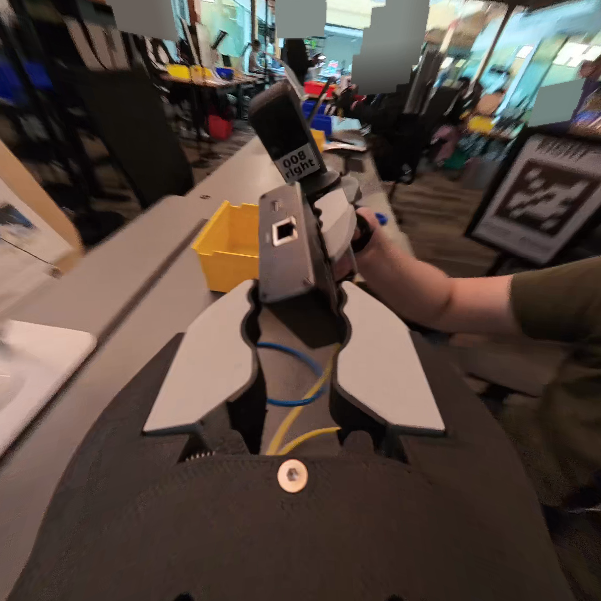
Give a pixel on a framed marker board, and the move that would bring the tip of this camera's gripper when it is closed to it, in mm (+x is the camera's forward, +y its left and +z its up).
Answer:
(536, 198), offset (496, -600, 249)

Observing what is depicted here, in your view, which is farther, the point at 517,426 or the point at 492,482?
the point at 517,426

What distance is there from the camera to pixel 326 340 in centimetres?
14.8

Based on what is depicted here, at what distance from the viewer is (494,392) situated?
0.597 m

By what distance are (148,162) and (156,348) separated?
2.710ft

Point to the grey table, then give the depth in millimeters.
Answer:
(136,260), 544 millimeters

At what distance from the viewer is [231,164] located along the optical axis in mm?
1201

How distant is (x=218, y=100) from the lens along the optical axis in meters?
3.911

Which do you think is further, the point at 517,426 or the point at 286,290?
the point at 517,426

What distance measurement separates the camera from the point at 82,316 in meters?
0.419

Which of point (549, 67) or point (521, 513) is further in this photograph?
point (549, 67)

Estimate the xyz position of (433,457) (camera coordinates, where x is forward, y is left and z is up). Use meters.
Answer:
(0.056, -0.030, -0.035)

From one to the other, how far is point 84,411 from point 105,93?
0.924 meters

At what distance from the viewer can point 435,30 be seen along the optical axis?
4141 millimetres

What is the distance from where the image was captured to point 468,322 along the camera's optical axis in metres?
0.395

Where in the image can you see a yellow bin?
[228, 247]

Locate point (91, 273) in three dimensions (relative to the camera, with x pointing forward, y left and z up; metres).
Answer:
(0.498, 0.413, 0.054)

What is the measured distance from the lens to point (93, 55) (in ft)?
7.677

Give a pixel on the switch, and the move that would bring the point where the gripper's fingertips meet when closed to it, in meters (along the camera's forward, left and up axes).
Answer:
(286,257), offset (-0.024, 0.006, 0.012)

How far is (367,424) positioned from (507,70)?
625.6 cm

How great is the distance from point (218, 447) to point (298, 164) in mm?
263
